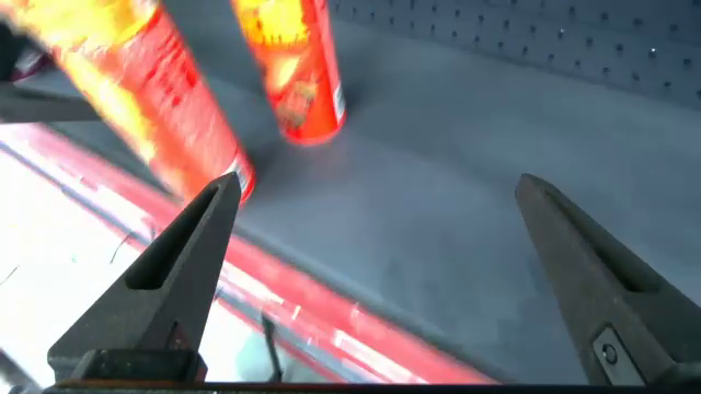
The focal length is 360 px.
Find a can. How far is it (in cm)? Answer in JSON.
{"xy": [286, 25], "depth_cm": 23.6}
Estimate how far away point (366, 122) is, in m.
0.337
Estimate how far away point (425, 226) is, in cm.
27.0
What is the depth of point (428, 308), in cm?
23.6
